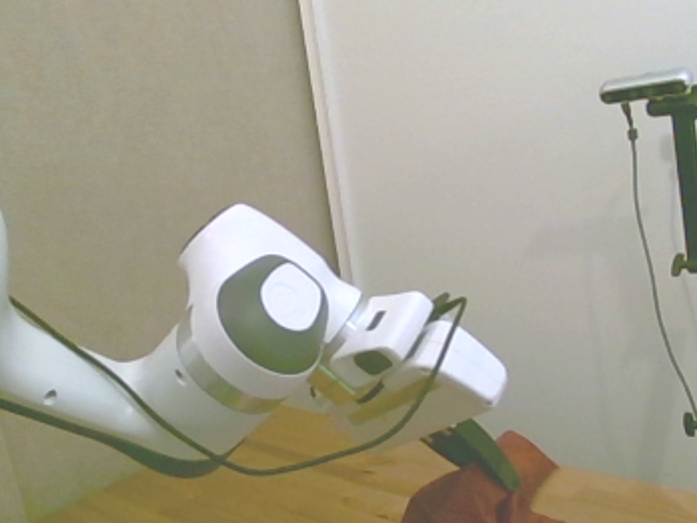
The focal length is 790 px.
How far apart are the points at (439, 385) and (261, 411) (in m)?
0.141
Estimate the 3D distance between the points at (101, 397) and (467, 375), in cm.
26.4
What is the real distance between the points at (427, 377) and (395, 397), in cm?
5.3
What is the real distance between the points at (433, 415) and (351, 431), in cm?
11.4
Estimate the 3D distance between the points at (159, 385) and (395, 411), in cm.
20.6
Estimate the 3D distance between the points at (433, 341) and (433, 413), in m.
0.080
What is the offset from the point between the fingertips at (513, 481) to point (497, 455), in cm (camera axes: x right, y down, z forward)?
-1.6, -2.6, -1.6
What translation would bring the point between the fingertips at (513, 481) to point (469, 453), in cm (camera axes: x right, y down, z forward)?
-4.2, -2.9, -2.4
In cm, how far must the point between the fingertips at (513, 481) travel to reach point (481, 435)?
6.0
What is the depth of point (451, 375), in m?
0.595
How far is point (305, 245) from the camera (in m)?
0.636
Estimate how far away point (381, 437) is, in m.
0.721
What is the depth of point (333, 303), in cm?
62.3
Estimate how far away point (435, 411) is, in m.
0.649
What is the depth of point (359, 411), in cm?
71.0
